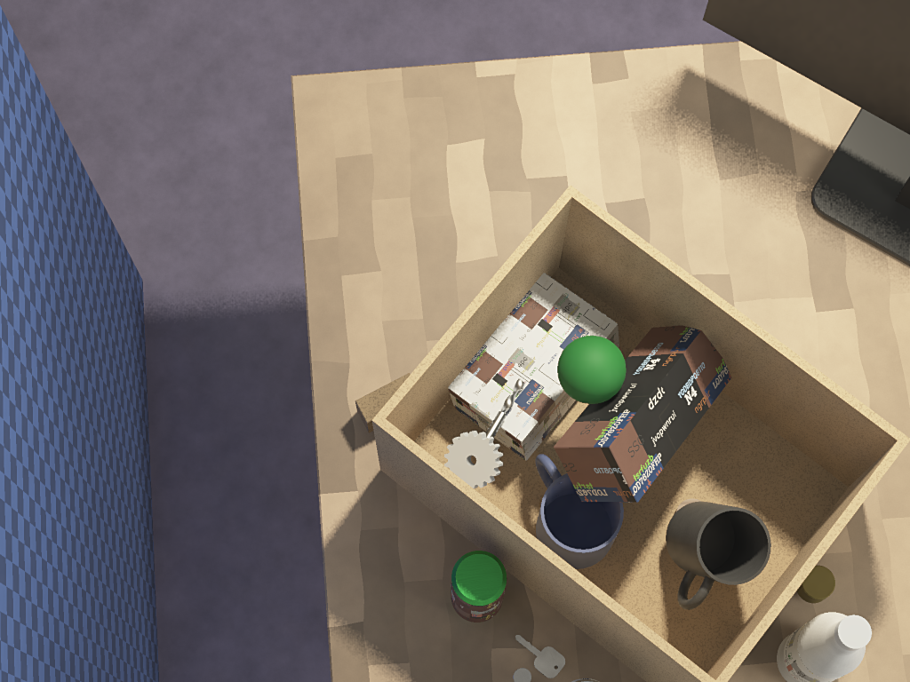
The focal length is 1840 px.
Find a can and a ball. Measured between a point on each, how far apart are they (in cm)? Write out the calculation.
Can: pixel (478, 586), depth ≈ 174.8 cm
Ball: pixel (591, 369), depth ≈ 174.9 cm
Offset in the image plane ≈ 23.3 cm
Depth offset = 174.9 - 174.8 = 0.1 cm
Total distance = √(offset in the image plane² + depth offset²) = √(23.3² + 0.1²) = 23.3 cm
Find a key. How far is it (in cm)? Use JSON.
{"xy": [545, 659], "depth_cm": 185.8}
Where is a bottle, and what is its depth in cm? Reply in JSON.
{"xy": [824, 648], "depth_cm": 169.6}
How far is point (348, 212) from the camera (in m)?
1.994
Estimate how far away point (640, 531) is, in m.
1.896
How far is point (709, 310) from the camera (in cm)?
176.1
